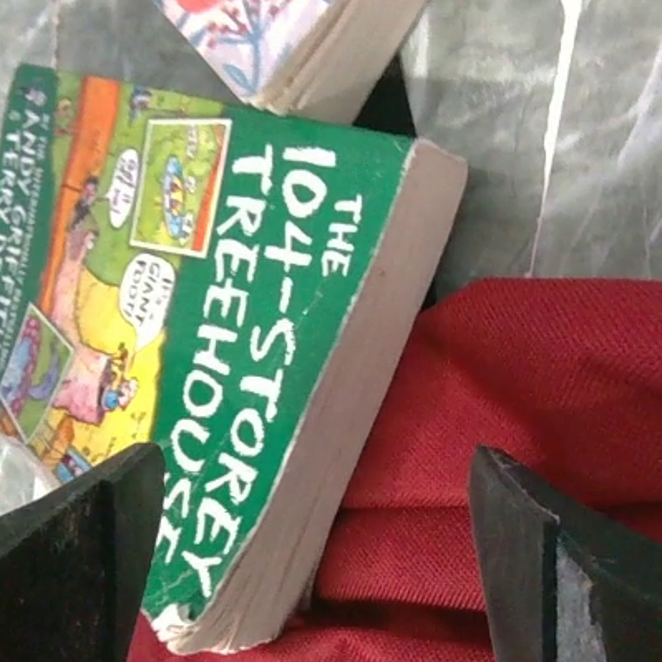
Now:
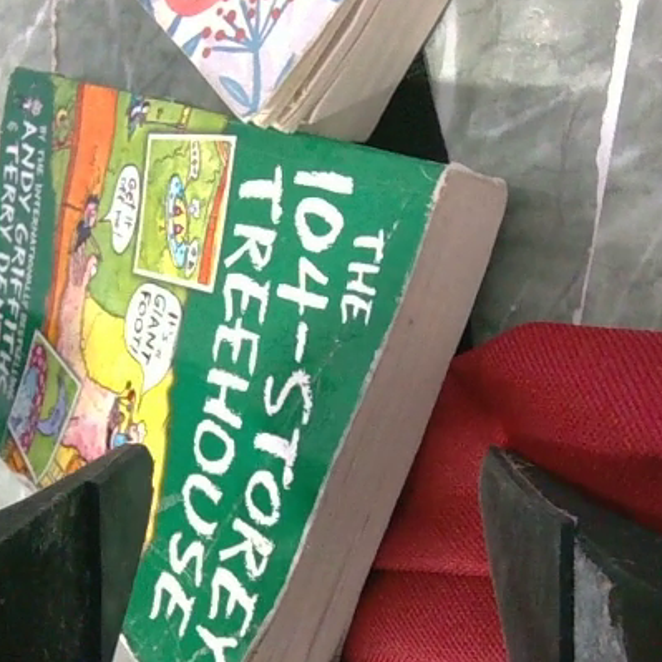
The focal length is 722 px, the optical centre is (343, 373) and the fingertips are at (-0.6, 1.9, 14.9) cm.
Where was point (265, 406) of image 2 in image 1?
[252, 353]
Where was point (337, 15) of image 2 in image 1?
[328, 14]
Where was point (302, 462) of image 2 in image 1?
[285, 397]
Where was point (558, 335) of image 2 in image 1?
[511, 287]
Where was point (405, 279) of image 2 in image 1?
[379, 235]
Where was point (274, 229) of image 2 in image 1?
[264, 199]
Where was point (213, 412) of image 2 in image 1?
[202, 362]
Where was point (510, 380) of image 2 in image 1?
[468, 323]
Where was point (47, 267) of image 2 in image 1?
[44, 245]
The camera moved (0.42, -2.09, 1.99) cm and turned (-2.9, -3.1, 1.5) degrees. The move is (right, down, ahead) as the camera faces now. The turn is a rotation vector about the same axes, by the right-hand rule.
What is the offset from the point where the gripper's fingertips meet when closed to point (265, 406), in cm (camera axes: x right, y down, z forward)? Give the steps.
Same point in image 1: (252, 353)
Lens distortion: small
Corrected for the turn = (252, 353) rotated by (2.9, 3.1, -1.5) degrees = (290, 318)
Parallax in y = 318 - 406 = -88 px
Pixels from centre = 318 - 373 = -55 px
Depth = (focal length * move down - pixels from centre * move ahead) / parallax = (722 * (-2.09) - (-55) * 1.99) / (-88) = (-1508.98 - (-109.45)) / (-88) = -1399.53 / (-88) = 15.9 cm
Right of the camera = (x - centre x) * depth / focal length = (265 - 343) * 15.9 / 722 = -1.7 cm
Down from the camera = (y - centre y) * depth / focal length = (406 - 373) * 15.9 / 722 = 0.7 cm
From the fingertips = (right, down, depth) - fingertips = (-1.7, 0.7, 15.9) - (-0.6, 1.9, 14.9) = (-1.1, -1.2, 1.0) cm
If I closed now, would that point be between the fingertips? maybe
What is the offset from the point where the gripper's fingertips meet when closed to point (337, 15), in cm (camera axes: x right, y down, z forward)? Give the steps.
Same point in image 1: (328, 14)
Lens distortion: small
Corrected for the turn = (328, 14) rotated by (2.9, 3.1, -1.5) degrees = (357, -33)
Parallax in y = -33 - 15 = -48 px
Pixels from centre = -33 - 373 = -406 px
Depth = (focal length * move down - pixels from centre * move ahead) / parallax = (722 * (-2.09) - (-406) * 1.99) / (-48) = (-1508.98 - (-807.94)) / (-48) = -701.04 / (-48) = 14.6 cm
Right of the camera = (x - centre x) * depth / focal length = (337 - 343) * 14.6 / 722 = -0.1 cm
Down from the camera = (y - centre y) * depth / focal length = (15 - 373) * 14.6 / 722 = -7.2 cm
From the fingertips = (right, down, depth) - fingertips = (-0.1, -7.2, 14.6) - (-0.6, 1.9, 14.9) = (0.5, -9.1, -0.3) cm
If I closed now, would that point be between the fingertips? no
